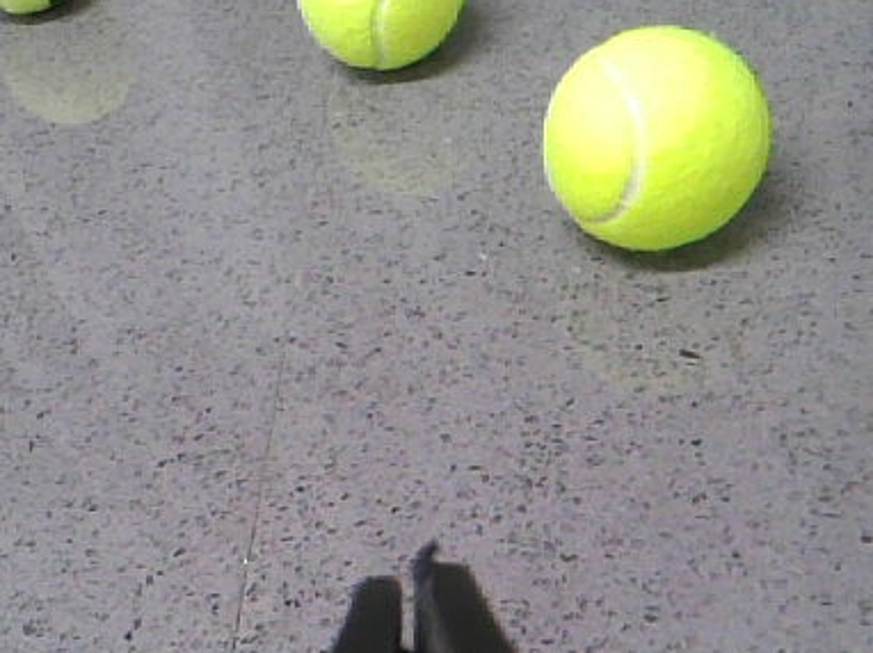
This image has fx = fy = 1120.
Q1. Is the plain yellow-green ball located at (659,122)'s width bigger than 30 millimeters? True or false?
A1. True.

